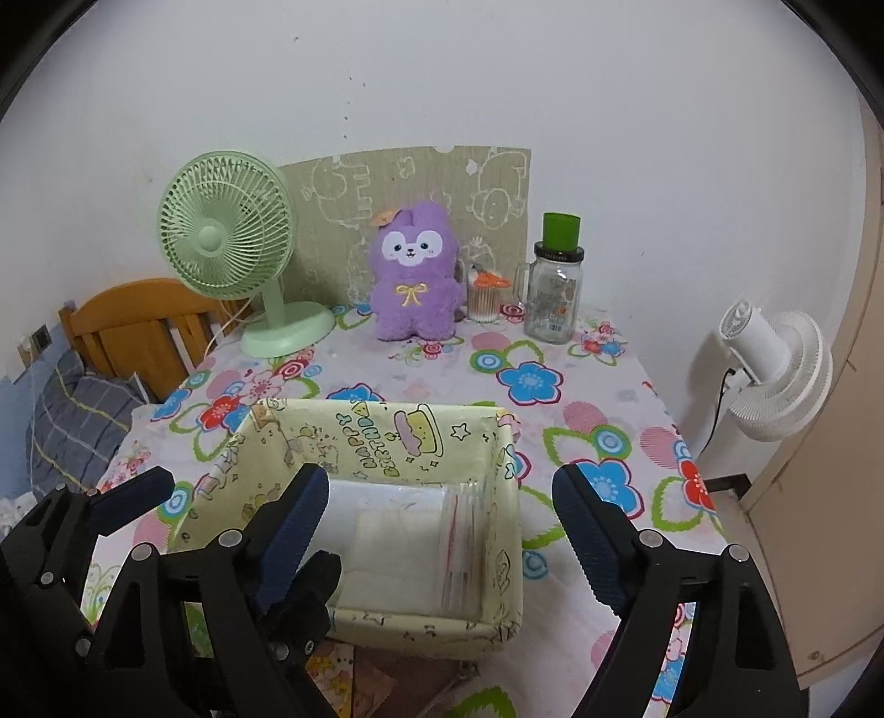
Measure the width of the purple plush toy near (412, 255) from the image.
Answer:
Just about 5 in.
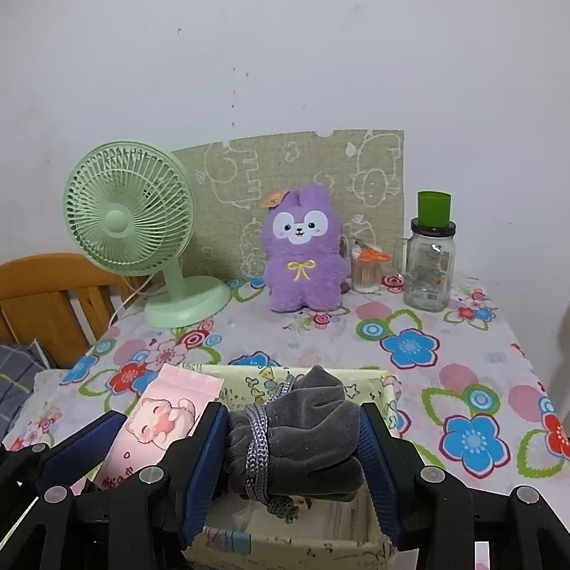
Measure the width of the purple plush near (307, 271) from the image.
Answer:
Just about 5 in.
